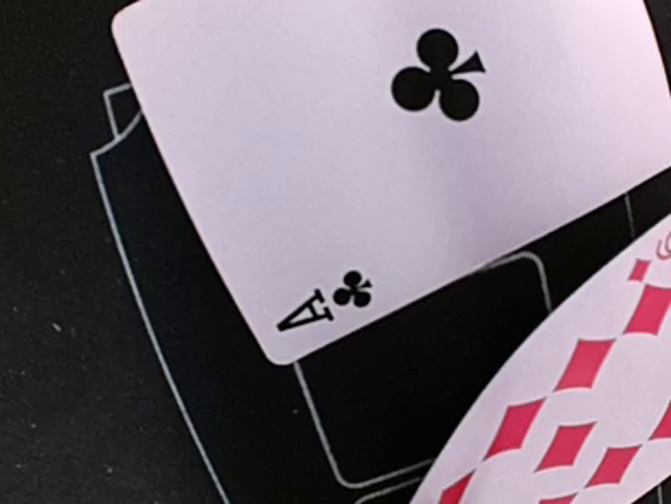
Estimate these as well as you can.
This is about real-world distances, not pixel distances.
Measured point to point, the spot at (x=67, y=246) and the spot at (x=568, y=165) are 8 cm apart.
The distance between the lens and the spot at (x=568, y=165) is 9 cm.
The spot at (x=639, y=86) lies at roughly 9 cm from the camera.
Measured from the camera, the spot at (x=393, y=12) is 9 cm away.
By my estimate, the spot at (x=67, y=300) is 9 cm from the camera.
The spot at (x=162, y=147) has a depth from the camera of 9 cm.
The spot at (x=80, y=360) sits 9 cm from the camera.
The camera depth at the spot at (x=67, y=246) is 9 cm.
